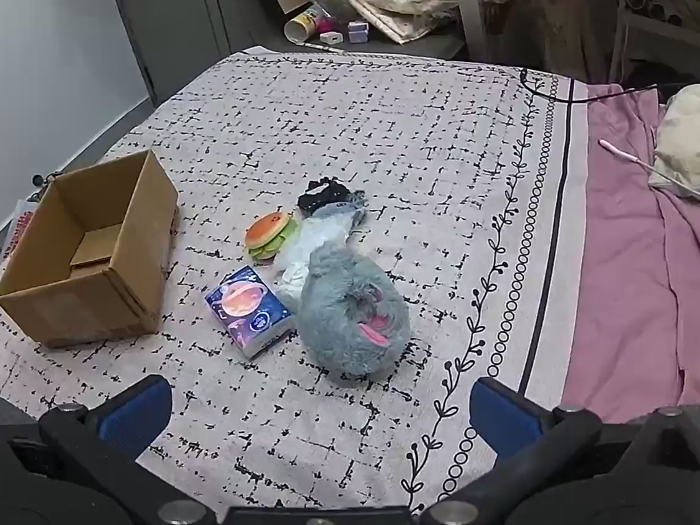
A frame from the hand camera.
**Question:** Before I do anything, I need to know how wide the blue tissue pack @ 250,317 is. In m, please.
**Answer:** 0.053 metres

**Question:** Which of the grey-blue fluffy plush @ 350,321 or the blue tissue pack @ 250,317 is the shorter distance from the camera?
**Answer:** The grey-blue fluffy plush

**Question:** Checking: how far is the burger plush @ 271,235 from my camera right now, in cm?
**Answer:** 45.4 centimetres

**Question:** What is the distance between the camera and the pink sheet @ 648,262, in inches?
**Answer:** 15.1 inches

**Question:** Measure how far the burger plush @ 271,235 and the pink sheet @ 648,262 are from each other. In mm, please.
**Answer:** 386 millimetres

